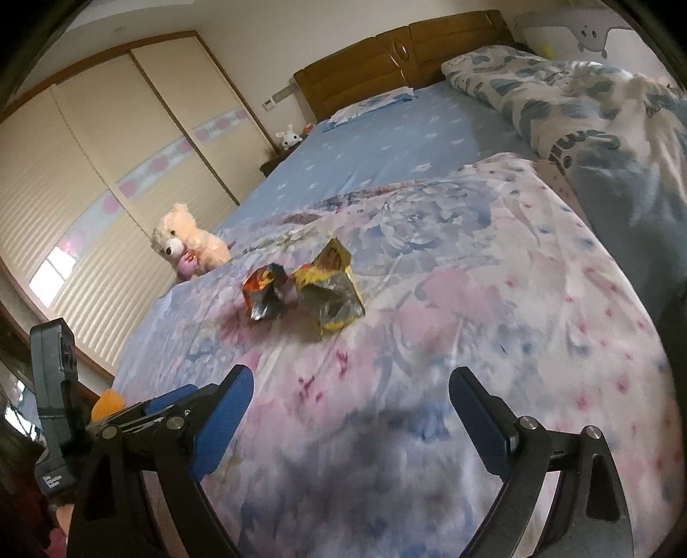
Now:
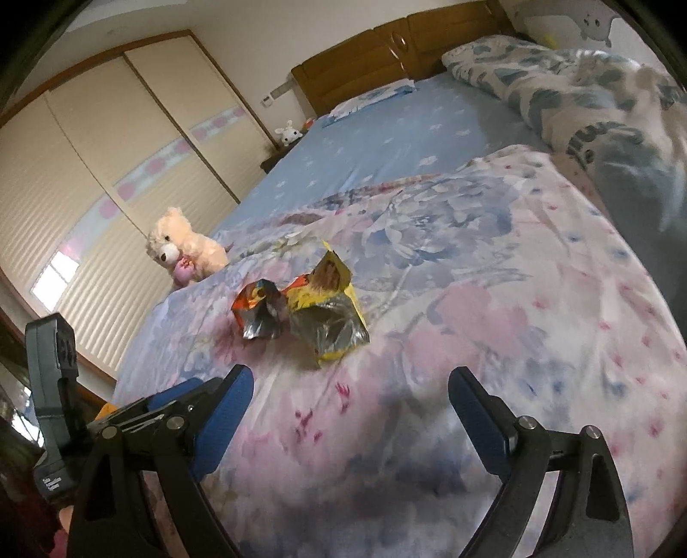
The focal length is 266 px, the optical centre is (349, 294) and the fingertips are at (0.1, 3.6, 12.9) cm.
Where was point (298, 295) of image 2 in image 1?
[305, 274]
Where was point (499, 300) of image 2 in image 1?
[476, 280]
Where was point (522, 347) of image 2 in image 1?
[495, 316]
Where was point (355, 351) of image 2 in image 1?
[353, 323]
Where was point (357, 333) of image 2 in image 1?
[355, 309]
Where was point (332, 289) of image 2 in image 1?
[334, 269]
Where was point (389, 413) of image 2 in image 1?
[382, 373]
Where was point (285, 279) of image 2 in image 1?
[290, 267]
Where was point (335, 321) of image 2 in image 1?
[335, 301]
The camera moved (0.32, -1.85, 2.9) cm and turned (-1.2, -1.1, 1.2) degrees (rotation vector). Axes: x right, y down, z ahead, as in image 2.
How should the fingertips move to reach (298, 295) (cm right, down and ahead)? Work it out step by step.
Match in image 1: (305, 274)
Lens distortion: small
With the camera's turn undone = (305, 274) rotated by (1.2, 1.1, -1.2) degrees = (310, 269)
Disparity in y = 269 - 295 = -26 px
Pixels from centre = 269 - 294 = -25 px
Depth = (focal length * move down - pixels from centre * move ahead) / disparity = (266 * (-1.85) - (-25) * 2.9) / (-26) = (-492.1 - (-72.5)) / (-26) = -419.6 / (-26) = 16.1 cm
Right of the camera = (x - centre x) * depth / focal length = (298 - 349) * 16.1 / 266 = -3.1 cm
Down from the camera = (y - centre y) * depth / focal length = (295 - 294) * 16.1 / 266 = 0.1 cm
Offset = (right, down, depth) - fingertips = (-3.1, 0.1, 16.1) - (0.1, 3.6, 12.9) = (-3.2, -3.5, 3.2) cm
Between the fingers? no
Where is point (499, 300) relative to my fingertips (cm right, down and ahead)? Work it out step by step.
Match in image 1: (476, 280)
Lens distortion: too large to triangulate
Depth: about 13.6 cm
Right of the camera: about 8.7 cm
Down from the camera: about 0.3 cm
Offset = (right, down, depth) - fingertips = (8.7, 0.3, 13.6) - (0.1, 3.6, 12.9) = (8.6, -3.3, 0.7) cm
Between the fingers? no
